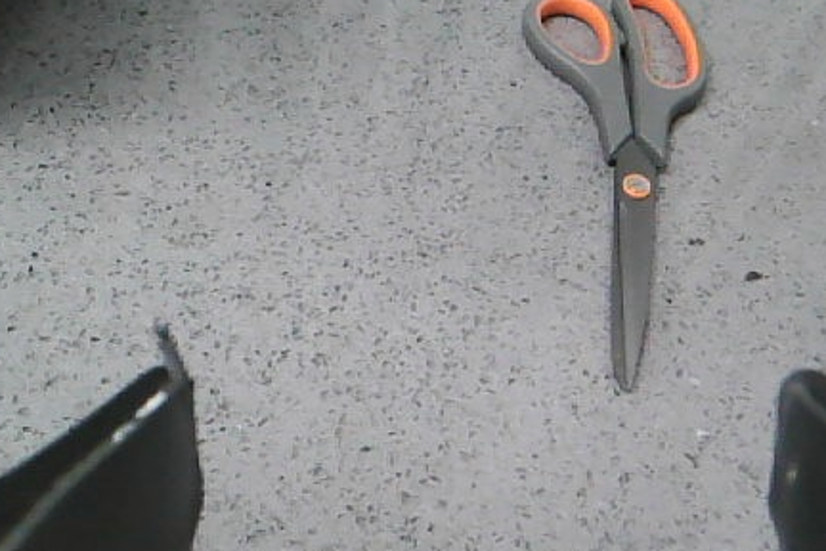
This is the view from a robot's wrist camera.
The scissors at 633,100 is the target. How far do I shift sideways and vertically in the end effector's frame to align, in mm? It's 56 millimeters right and 33 millimeters down.
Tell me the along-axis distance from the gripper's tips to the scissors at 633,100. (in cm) 26.5 centimeters ahead.
